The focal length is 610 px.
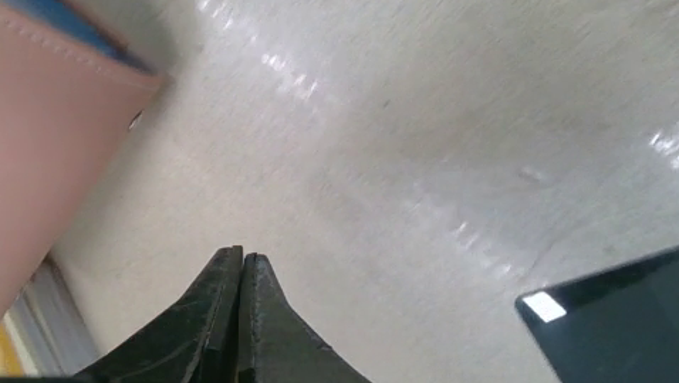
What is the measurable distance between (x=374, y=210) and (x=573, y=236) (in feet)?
0.17

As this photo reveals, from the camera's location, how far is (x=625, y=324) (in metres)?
0.17

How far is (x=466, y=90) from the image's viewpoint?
0.16 metres

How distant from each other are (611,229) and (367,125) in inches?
2.67

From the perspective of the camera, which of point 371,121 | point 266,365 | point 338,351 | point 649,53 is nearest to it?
point 266,365

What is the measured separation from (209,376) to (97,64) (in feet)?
0.35

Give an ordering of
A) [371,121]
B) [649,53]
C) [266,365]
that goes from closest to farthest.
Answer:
[266,365] → [649,53] → [371,121]

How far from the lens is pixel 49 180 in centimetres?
16.7

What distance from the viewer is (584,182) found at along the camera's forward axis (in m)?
0.16

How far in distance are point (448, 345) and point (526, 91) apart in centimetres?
8.3

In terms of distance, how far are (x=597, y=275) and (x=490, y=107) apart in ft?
0.18

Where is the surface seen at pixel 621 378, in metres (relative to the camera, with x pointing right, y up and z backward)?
(0.078, -0.052, -0.181)

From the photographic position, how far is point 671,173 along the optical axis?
0.15 metres

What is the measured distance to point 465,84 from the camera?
0.517 ft

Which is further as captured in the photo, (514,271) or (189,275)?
(189,275)

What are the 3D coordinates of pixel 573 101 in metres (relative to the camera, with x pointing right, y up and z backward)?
(0.056, 0.022, -0.152)

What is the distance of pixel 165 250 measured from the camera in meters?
0.21

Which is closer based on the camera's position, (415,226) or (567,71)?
(567,71)

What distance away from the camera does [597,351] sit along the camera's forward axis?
180 mm

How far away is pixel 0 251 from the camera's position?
0.570 ft

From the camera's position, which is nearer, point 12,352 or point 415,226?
point 415,226

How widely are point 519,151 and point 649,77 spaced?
0.03 m

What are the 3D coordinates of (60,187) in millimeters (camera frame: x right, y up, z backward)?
(-82, 1, -171)
